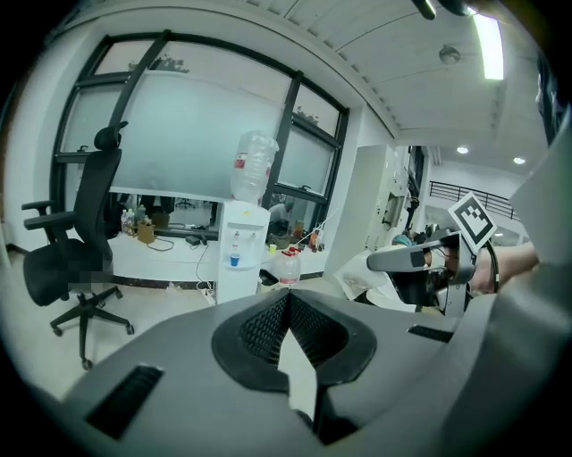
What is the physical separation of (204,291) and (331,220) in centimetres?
170.5

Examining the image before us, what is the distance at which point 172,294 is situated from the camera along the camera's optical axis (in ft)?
2.911

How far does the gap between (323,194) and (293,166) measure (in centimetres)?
62.1

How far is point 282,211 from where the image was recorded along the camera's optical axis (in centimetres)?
178.6

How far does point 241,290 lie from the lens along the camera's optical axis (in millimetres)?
964

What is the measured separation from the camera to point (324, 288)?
1623 mm

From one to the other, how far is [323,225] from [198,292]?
1.699 meters

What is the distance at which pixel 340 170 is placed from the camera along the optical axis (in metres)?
1.777

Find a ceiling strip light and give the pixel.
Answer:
[489, 44]

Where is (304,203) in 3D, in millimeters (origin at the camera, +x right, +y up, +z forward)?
(256, 353, 1933)

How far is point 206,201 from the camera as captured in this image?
4.347 ft

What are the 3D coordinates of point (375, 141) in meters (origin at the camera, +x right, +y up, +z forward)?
(1.449, 1.400, 1.744)

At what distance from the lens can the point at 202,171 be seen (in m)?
1.134

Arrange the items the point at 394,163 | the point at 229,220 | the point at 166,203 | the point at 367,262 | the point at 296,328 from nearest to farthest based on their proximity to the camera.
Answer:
the point at 296,328 < the point at 367,262 < the point at 229,220 < the point at 166,203 < the point at 394,163

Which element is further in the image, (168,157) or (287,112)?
(287,112)

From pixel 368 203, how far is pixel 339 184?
54.3 cm

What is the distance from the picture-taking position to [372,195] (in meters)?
1.374

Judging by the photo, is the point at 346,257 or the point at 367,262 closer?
the point at 367,262
